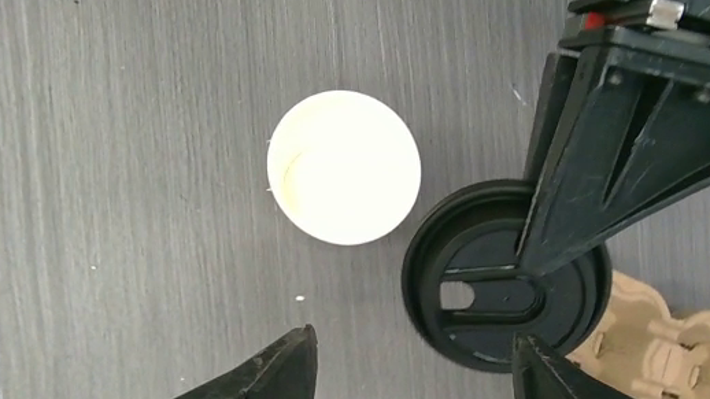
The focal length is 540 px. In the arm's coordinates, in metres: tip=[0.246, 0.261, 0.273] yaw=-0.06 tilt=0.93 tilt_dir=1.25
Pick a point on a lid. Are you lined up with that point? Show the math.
Lid: pixel (503, 288)
Where the gripper would land if lowered vertically: (302, 307)
Gap right in the image ≈ 0.056 m
Gap up in the image ≈ 0.015 m
Image right, in the arm's axes = (cos(yaw), sin(yaw)) = (cos(-0.06), sin(-0.06)) = (0.998, -0.060)
Image up, in the arm's axes = (-sin(yaw), cos(yaw)) = (0.060, 0.998)
Move = gap right · image right + gap up · image up = 0.056 · (0.998, -0.060) + 0.015 · (0.060, 0.998) = (0.057, 0.012) m
Goal = tip + move = (0.246, 0.261) + (0.057, 0.012) = (0.303, 0.273) m
Length of the move = √(0.057² + 0.012²) = 0.058 m
Lined up (within 0.02 m)? 0.058 ≥ 0.02, so no
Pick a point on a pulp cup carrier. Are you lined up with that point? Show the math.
Pulp cup carrier: pixel (668, 355)
Where the gripper would land if lowered vertically: (302, 307)
Gap right in the image ≈ 0.271 m
Gap up in the image ≈ -0.037 m
Image right, in the arm's axes = (cos(yaw), sin(yaw)) = (cos(-0.06), sin(-0.06)) = (0.998, -0.060)
Image up, in the arm's axes = (-sin(yaw), cos(yaw)) = (0.060, 0.998)
Move = gap right · image right + gap up · image up = 0.271 · (0.998, -0.060) + (-0.037) · (0.060, 0.998) = (0.268, -0.053) m
Goal = tip + move = (0.246, 0.261) + (0.268, -0.053) = (0.514, 0.208) m
Length of the move = √(0.268² + (-0.053)²) = 0.273 m
Lined up (within 0.02 m)? 0.273 ≥ 0.02, so no
